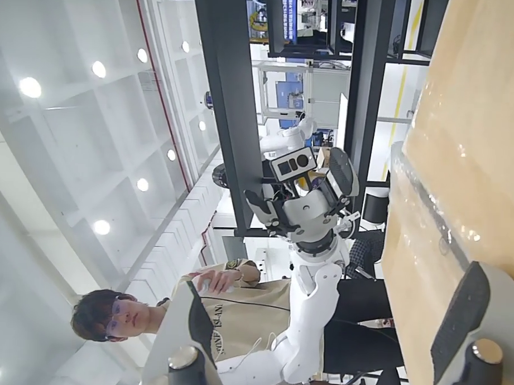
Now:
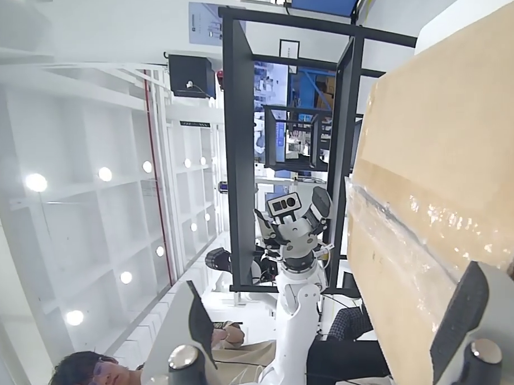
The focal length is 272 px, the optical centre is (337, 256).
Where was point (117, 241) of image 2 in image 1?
[127, 145]
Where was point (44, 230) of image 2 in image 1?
[49, 138]
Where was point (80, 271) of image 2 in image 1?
[96, 179]
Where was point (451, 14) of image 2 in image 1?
out of view
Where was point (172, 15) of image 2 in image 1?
out of view
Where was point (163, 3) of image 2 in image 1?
out of view
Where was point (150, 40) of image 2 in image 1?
out of view
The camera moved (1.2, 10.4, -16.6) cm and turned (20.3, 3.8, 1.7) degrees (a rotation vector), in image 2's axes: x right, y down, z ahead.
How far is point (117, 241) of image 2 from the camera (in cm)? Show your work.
In image 1: (127, 145)
Lens distortion: too large to triangulate
Estimated depth ≈ 428.8 cm
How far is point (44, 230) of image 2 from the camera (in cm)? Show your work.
In image 1: (49, 138)
Lens distortion: too large to triangulate
Estimated depth ≈ 315.8 cm
